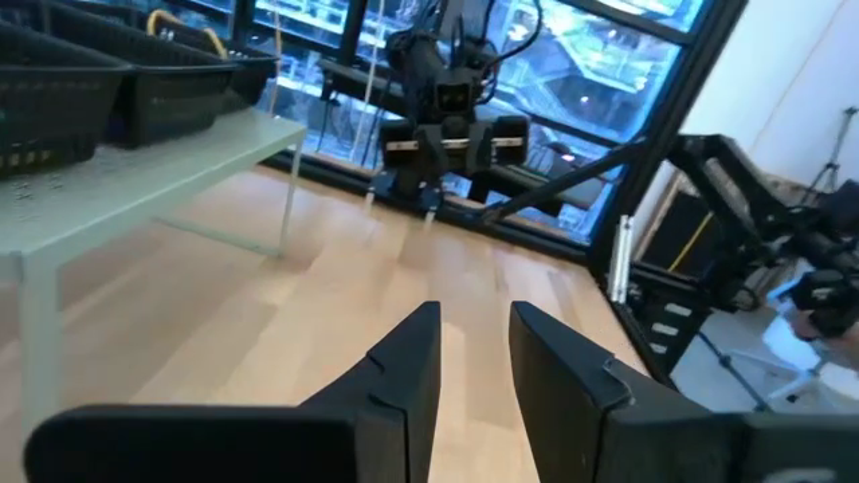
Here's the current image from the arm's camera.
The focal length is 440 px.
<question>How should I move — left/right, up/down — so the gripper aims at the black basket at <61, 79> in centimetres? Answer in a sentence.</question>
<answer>The horizontal and vertical correction to target the black basket at <61, 79> is 17.3 centimetres to the left and 5.9 centimetres up.</answer>
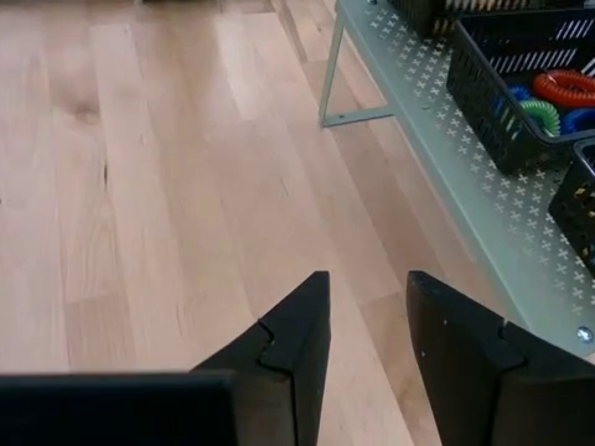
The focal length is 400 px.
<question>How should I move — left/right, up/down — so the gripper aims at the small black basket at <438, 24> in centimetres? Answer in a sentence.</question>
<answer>The horizontal and vertical correction to target the small black basket at <438, 24> is 7.0 centimetres to the right and 9.0 centimetres up.</answer>
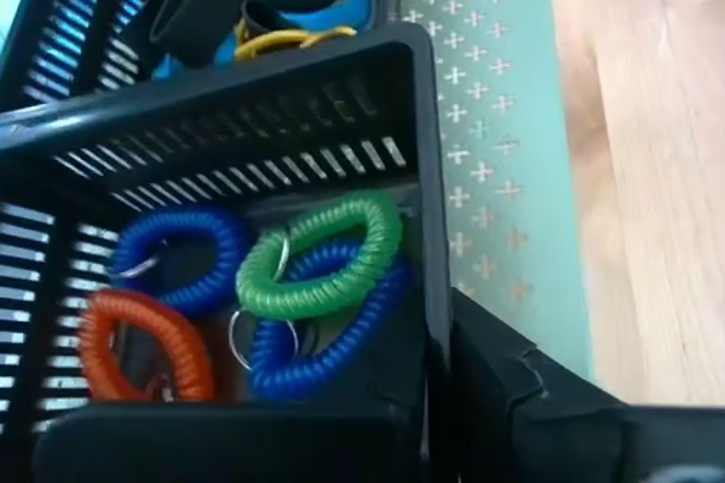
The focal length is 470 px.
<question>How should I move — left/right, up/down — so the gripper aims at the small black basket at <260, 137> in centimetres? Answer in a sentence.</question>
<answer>The horizontal and vertical correction to target the small black basket at <260, 137> is 4.8 centimetres to the left and 3.3 centimetres up.</answer>
